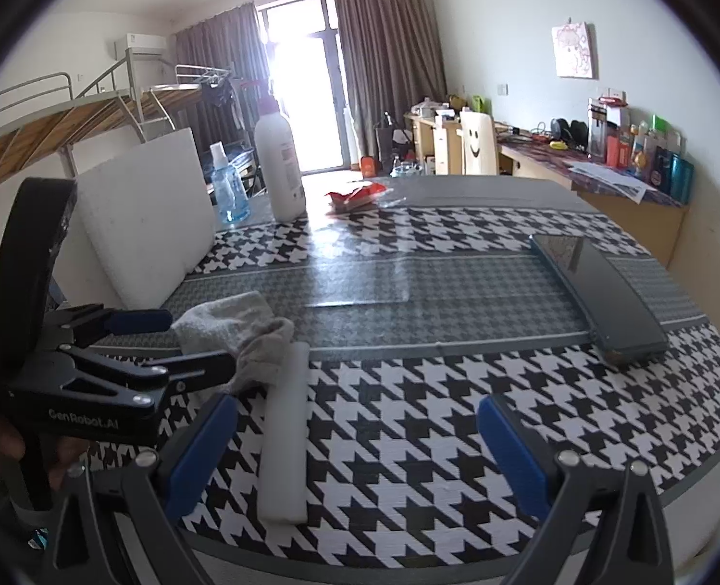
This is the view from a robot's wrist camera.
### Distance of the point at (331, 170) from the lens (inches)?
145.4 in or so.

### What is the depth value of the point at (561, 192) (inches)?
15.8 in or so.

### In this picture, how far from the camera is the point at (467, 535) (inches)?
I'd say 3.3 in.

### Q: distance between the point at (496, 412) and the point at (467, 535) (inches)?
Around 2.3 in, point to point.

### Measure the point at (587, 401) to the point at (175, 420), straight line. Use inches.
It's about 9.8 in.

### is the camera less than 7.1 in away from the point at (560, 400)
yes

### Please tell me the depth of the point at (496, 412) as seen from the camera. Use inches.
3.5 in from the camera.

